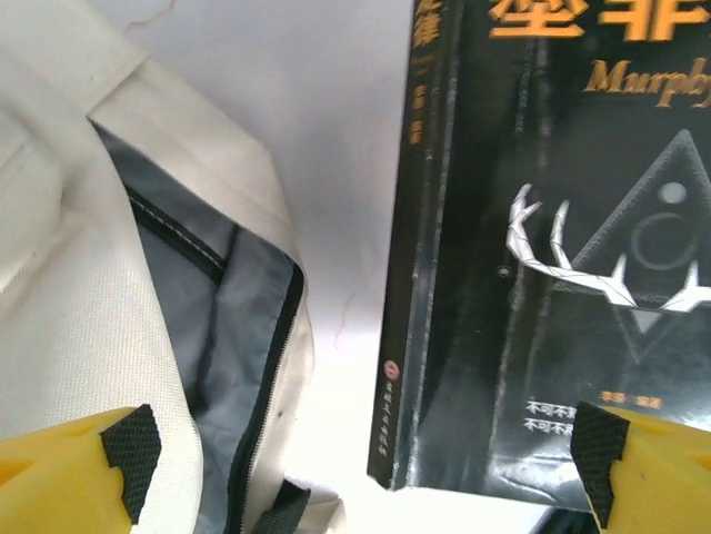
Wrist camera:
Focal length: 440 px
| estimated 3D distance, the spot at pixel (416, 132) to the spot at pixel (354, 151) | 177 millimeters |
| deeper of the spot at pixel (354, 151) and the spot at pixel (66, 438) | the spot at pixel (354, 151) |
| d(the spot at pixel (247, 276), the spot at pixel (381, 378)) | 130 millimeters |
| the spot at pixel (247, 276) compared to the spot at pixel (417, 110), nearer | the spot at pixel (417, 110) |
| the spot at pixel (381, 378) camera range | 153 millimeters |
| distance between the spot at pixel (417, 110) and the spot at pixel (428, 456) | 114 millimeters |
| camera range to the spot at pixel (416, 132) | 141 millimeters |
